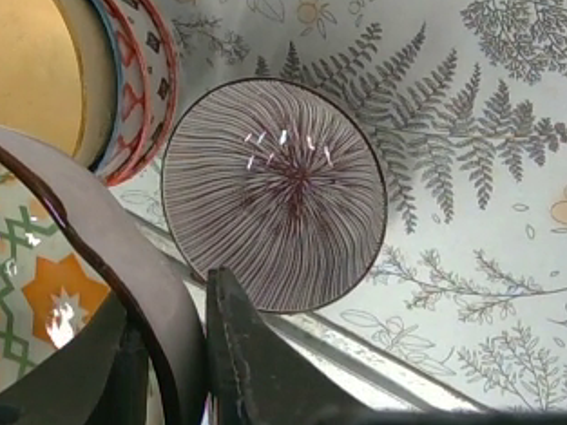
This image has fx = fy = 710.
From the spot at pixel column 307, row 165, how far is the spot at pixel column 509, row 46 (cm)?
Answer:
Straight line: 11.1 cm.
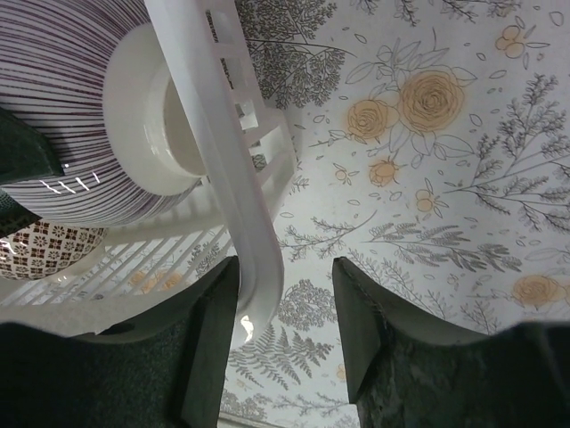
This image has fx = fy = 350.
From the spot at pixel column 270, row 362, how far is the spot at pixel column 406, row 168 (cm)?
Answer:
Straight line: 24.7 cm.
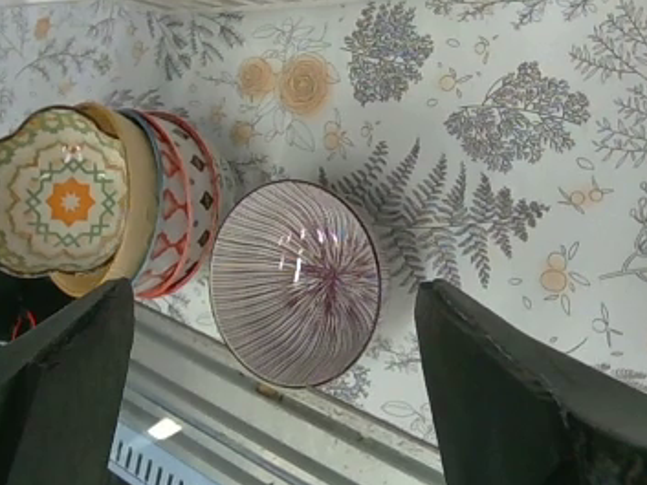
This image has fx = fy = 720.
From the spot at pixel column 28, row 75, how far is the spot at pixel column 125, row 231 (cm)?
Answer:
Straight line: 31.4 cm.
